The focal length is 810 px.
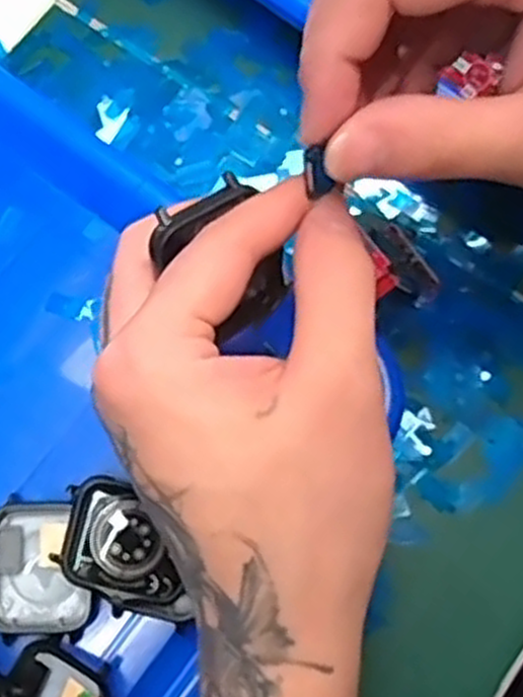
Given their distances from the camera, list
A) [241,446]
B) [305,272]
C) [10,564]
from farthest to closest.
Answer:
[10,564] > [305,272] > [241,446]

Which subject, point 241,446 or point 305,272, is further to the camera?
point 305,272

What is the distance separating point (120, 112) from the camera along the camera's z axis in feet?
1.10

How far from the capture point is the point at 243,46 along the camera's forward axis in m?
0.34

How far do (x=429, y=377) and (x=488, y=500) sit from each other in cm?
4.8

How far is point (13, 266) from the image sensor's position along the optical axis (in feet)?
1.03

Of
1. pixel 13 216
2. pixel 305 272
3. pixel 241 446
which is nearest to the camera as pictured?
pixel 241 446

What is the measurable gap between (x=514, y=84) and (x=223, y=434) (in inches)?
4.46

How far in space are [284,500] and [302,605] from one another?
2.5cm

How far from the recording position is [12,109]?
1.001 ft

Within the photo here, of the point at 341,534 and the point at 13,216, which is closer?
the point at 341,534

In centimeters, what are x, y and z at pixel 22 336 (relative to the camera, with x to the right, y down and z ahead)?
(-9.3, -0.5, 30.8)

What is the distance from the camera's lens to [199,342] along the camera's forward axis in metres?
0.20

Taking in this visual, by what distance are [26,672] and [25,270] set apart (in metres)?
0.15

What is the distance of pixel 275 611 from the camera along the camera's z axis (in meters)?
0.20

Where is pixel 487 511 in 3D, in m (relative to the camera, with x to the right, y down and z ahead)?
(0.079, 0.058, 0.304)

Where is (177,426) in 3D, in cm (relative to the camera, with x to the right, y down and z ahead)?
(-2.0, 1.8, 19.1)

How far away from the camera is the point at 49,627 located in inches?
10.84

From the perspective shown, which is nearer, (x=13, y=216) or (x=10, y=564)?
(x=10, y=564)

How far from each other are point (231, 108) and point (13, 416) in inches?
6.11

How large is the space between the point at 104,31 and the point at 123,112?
0.139 ft

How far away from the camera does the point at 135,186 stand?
0.30 meters

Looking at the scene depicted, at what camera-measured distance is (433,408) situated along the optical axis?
31.2cm
